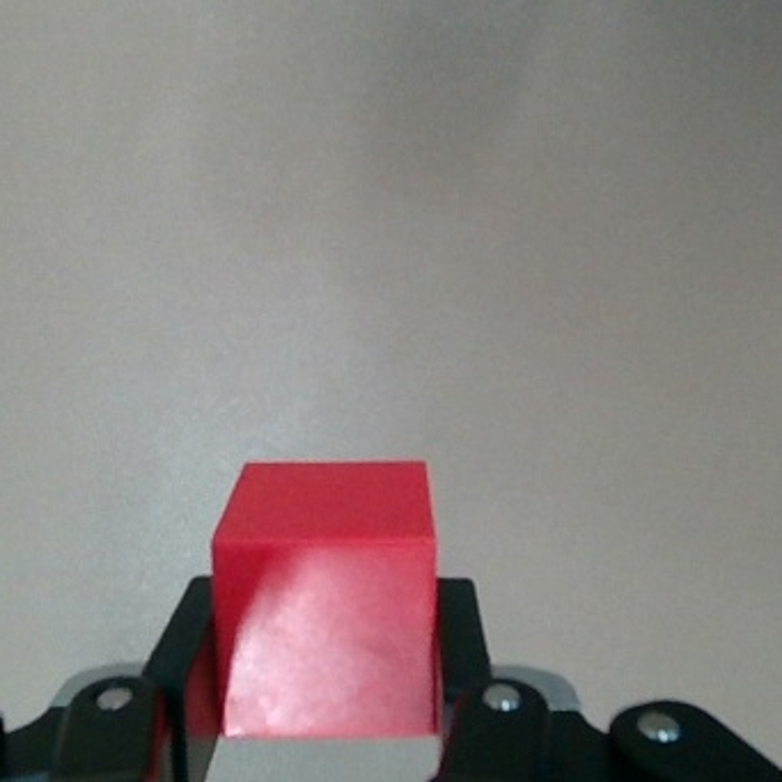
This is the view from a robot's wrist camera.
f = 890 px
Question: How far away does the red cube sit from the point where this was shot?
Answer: 0.137m.

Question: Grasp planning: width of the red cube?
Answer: 0.035m.

